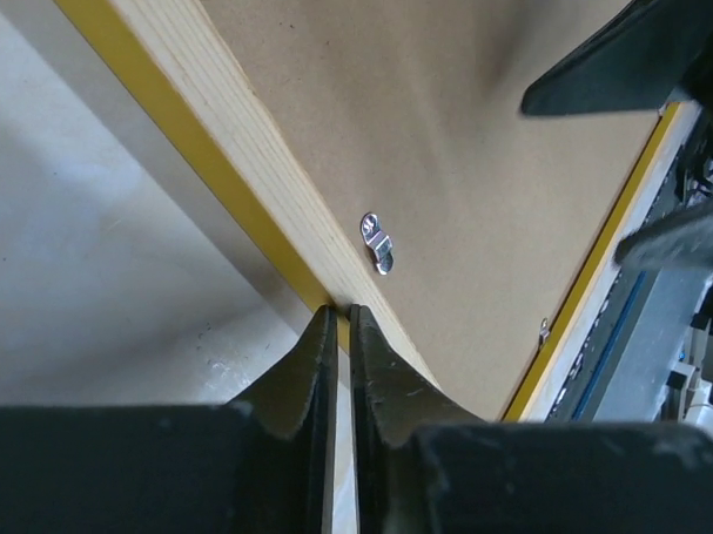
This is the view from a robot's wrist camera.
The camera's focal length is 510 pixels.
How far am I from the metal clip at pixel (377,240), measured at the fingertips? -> Distance is 0.034 metres.
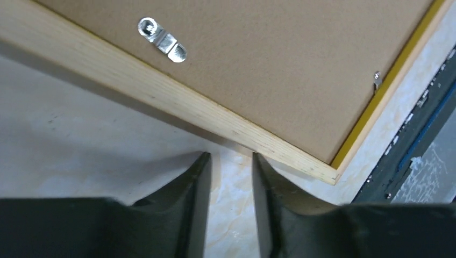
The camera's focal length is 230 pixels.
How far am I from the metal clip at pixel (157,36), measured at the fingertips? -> Distance is 0.083 metres.
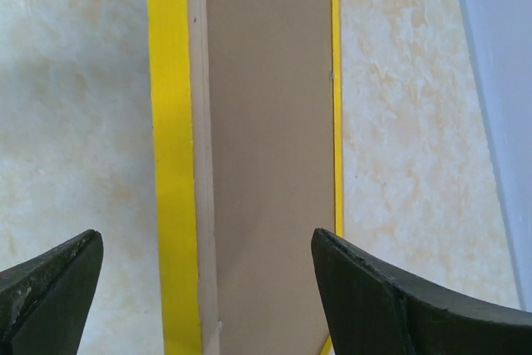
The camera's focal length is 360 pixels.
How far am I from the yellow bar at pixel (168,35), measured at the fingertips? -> Distance is 0.078 metres.
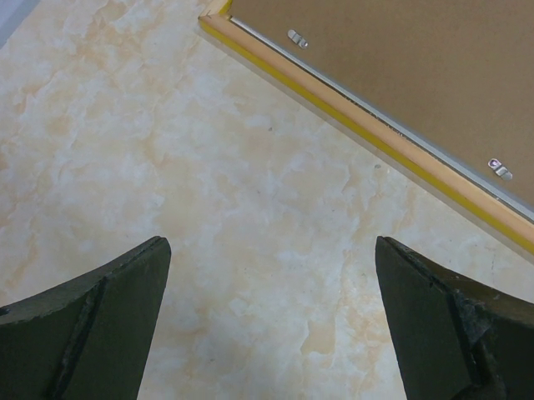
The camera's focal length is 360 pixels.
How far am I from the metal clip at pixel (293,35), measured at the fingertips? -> Distance is 0.267 metres.
